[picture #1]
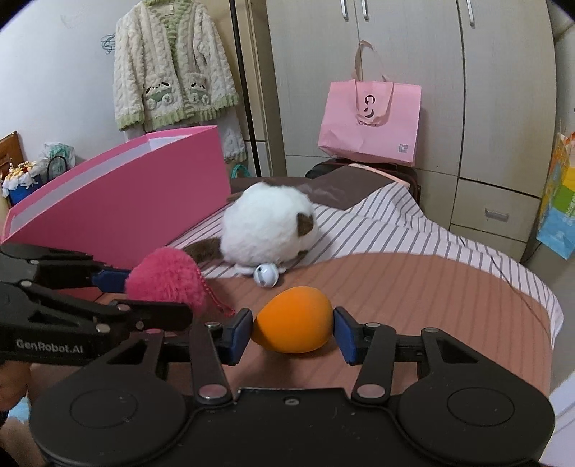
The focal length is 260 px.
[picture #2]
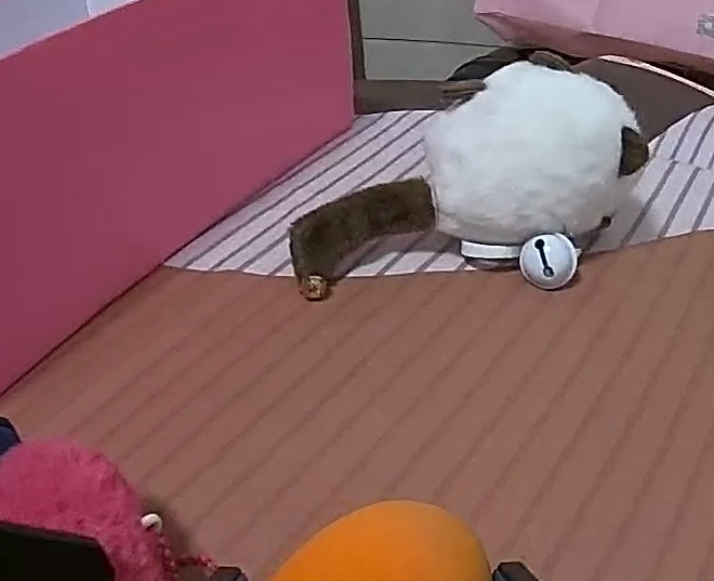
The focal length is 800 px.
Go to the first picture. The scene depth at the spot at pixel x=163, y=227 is 279 mm.
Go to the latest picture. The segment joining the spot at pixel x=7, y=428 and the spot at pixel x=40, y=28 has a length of 352 mm.
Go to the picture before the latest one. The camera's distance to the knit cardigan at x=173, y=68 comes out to 826 mm.
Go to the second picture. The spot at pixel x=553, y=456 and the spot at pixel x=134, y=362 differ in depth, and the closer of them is the spot at pixel x=553, y=456.
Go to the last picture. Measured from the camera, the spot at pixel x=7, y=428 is 197 mm away.
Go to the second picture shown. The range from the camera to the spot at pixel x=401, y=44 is 1155 mm.
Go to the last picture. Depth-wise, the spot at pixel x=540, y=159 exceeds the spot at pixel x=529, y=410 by 42 mm.
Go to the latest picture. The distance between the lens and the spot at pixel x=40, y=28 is 464 mm.
